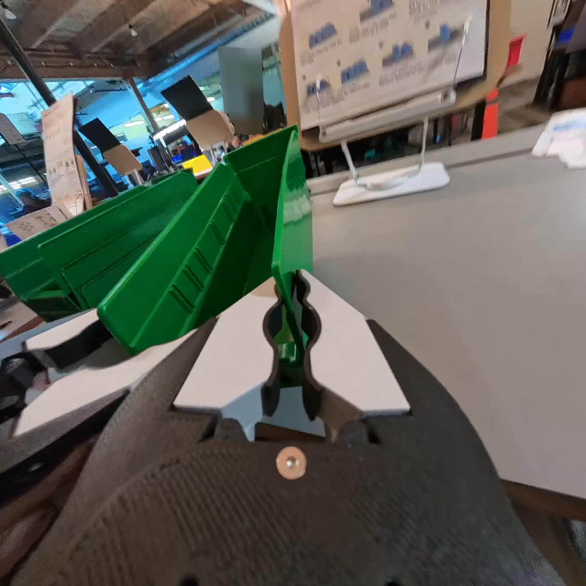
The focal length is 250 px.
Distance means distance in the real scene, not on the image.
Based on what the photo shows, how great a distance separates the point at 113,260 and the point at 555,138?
799mm

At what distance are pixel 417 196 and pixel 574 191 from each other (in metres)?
0.20

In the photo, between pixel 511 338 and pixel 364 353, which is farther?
pixel 511 338

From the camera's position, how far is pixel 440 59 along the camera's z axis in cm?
36.5

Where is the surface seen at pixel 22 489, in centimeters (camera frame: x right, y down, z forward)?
(-10.2, 7.4, 9.3)

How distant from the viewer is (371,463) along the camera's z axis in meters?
0.05

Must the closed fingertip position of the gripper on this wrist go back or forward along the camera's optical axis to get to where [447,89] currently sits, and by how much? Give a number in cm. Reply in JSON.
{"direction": "forward", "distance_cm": 21.8}

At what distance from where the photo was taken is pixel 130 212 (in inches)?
12.84

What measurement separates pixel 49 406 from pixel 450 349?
0.25 metres

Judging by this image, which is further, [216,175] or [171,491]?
[216,175]

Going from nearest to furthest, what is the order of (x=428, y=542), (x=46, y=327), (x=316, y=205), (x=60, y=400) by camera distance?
1. (x=428, y=542)
2. (x=60, y=400)
3. (x=46, y=327)
4. (x=316, y=205)

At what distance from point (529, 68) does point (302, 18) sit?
7475 mm

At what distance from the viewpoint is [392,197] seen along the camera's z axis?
48.7 centimetres

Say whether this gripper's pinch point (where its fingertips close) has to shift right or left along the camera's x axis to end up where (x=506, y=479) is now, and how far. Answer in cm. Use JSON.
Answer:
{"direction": "right", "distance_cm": 11.7}

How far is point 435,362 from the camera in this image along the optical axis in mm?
198

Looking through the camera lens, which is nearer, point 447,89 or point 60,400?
point 60,400

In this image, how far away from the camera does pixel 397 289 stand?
278 millimetres

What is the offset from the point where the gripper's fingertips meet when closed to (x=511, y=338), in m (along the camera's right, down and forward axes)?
(0.174, 0.051, 0.043)

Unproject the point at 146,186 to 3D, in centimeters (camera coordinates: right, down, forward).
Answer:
(-26.1, -18.9, 43.6)

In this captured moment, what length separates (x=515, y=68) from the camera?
126.1 centimetres

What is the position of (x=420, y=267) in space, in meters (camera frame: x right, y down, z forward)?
(0.154, -0.030, 0.296)

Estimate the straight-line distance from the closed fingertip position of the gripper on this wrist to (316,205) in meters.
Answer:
0.47

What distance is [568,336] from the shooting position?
184 millimetres

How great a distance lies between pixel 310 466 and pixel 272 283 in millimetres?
81

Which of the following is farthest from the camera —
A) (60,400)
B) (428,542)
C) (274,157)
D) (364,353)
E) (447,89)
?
(447,89)

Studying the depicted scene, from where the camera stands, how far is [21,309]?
57.0cm

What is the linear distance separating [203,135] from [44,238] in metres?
2.06
